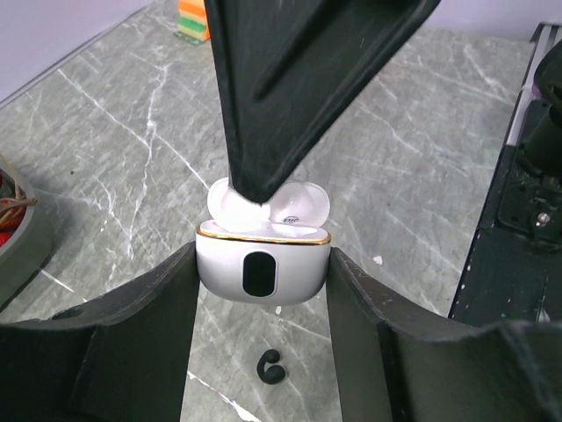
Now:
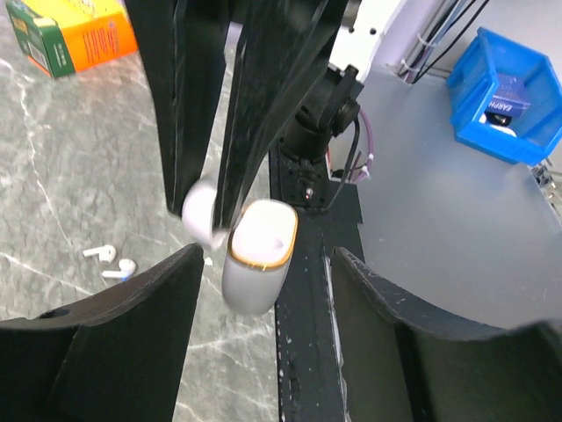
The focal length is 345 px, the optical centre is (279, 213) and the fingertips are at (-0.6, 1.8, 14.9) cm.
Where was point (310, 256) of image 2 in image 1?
[516, 300]
